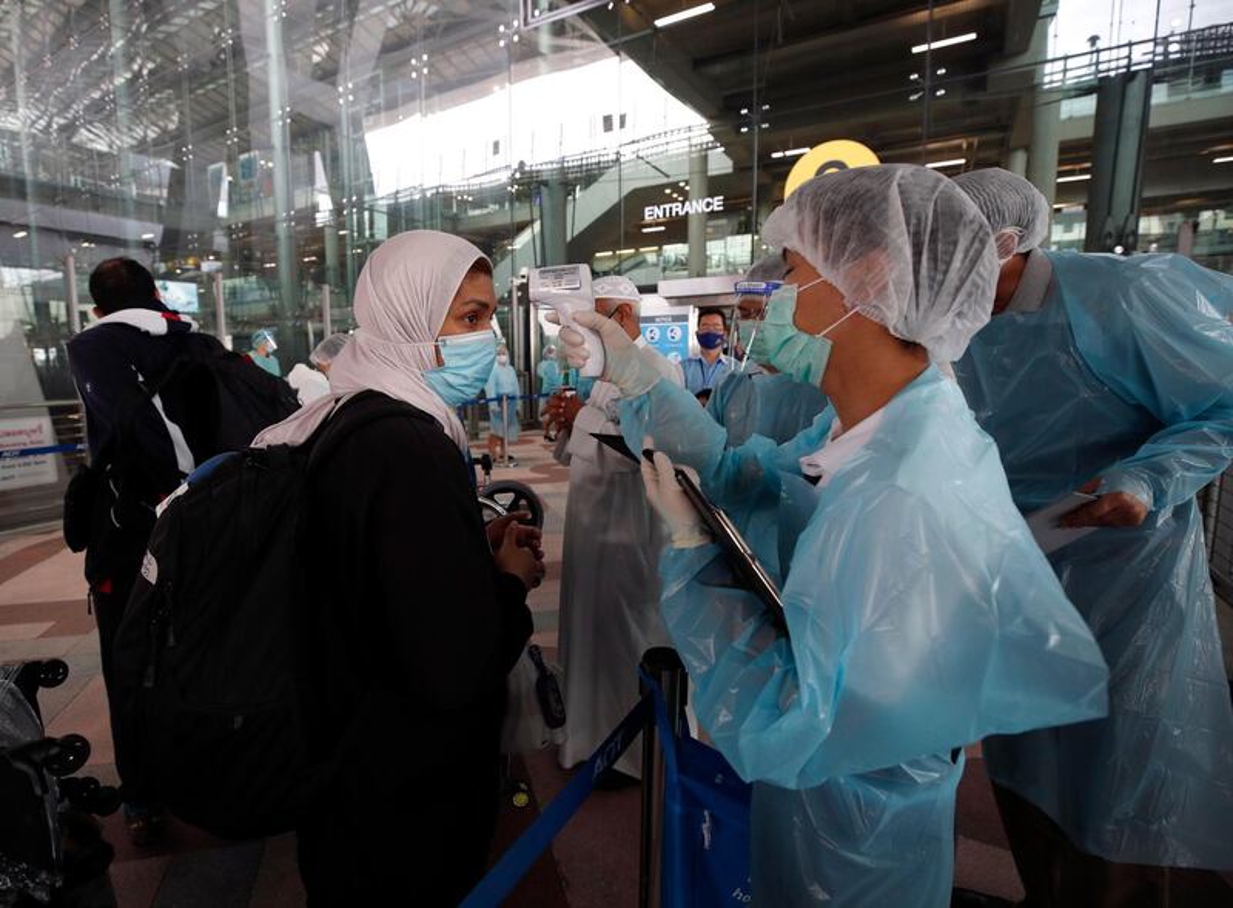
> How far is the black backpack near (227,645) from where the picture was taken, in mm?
Measured from the camera, the black backpack near (227,645) is 851 mm away.
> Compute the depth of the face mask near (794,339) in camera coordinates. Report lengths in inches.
The face mask near (794,339) has a depth from the camera of 37.4 in.
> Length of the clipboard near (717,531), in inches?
At its longest, the clipboard near (717,531) measures roughly 11.1 in.
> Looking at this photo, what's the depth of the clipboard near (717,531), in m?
The clipboard near (717,531) sits 0.819 m from the camera.
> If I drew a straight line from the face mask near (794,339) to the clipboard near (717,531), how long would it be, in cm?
The actual distance between the face mask near (794,339) and the clipboard near (717,531) is close to 28.1 cm.
